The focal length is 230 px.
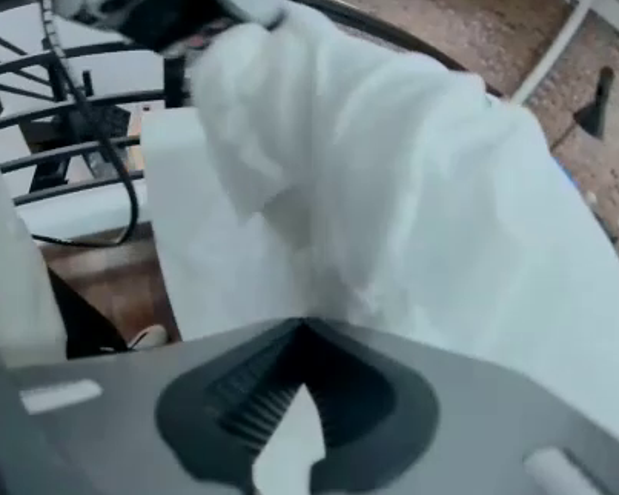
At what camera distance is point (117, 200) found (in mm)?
921

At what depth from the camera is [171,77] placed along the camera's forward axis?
544 millimetres

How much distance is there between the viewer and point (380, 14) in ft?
7.776

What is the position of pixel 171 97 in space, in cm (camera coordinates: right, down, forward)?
(-47.0, -48.8, 60.2)

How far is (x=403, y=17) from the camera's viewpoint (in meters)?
2.149

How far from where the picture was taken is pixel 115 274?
1.024 metres

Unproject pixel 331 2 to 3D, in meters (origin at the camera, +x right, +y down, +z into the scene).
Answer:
(0.081, -0.828, 0.526)

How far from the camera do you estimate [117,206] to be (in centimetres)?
93.0

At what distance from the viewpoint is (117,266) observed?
1.039m

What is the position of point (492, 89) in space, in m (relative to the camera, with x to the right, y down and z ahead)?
(1.755, -1.399, 1.528)

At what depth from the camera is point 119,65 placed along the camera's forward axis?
251.2 centimetres

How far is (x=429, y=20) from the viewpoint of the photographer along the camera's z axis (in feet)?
6.311
